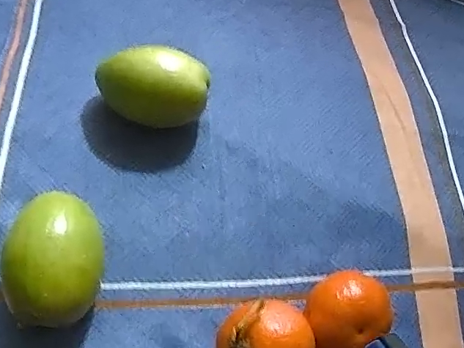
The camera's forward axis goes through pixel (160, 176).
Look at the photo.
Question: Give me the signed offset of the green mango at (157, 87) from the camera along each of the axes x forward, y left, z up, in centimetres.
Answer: [18.7, 0.6, 4.8]

